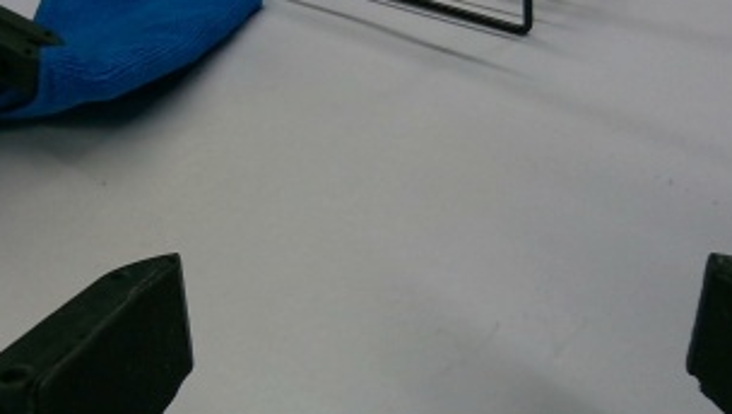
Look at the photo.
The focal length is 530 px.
Q: Check which of the cloth at (x=140, y=25) and pixel (x=636, y=299) is farther from the camera.
A: The cloth at (x=140, y=25)
Q: Depth-wise, how much farther is pixel (x=160, y=71) than pixel (x=27, y=314)? A rough figure will do.
A: 73 mm
Q: What's the distance from my viewpoint to pixel (x=210, y=398)? A rough figure will do.
A: 161 mm
Q: Measure how far pixel (x=27, y=314) and the cloth at (x=140, y=25) are from each other. A rough figure will do.
A: 182 mm
